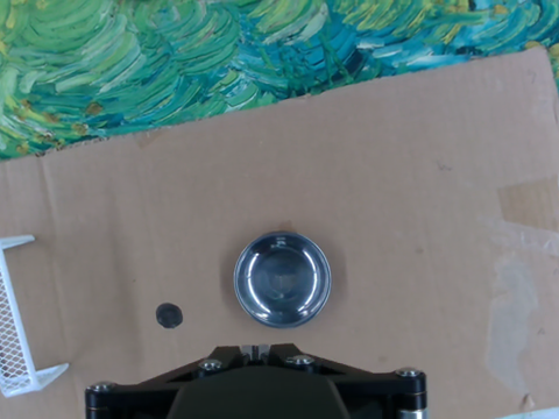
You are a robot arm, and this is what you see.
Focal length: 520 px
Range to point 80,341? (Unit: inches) about 17.3 inches
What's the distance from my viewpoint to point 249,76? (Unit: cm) about 45.0 centimeters
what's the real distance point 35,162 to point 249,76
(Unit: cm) about 19.6 centimeters
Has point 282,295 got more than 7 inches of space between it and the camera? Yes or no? yes
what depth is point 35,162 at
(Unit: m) about 0.443 meters
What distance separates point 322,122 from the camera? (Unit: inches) about 17.5 inches
